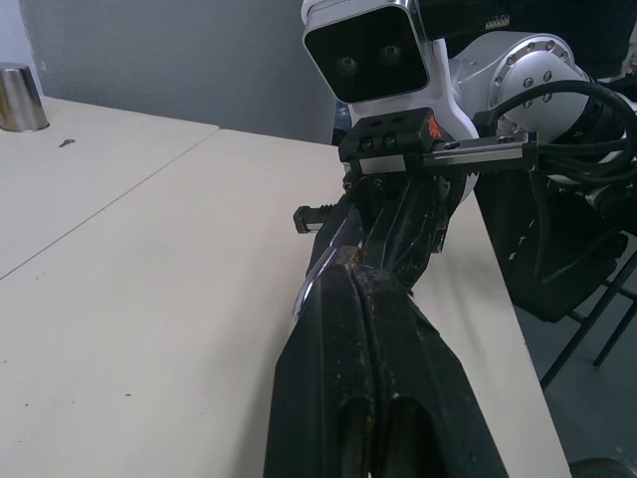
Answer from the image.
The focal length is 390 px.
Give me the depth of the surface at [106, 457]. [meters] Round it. 0.18 m
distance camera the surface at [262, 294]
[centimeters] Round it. 29 cm
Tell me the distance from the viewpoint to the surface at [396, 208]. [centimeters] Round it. 14 cm
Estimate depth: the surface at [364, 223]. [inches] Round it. 6 in
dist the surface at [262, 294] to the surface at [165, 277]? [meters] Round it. 0.07 m
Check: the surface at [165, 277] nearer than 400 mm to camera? Yes
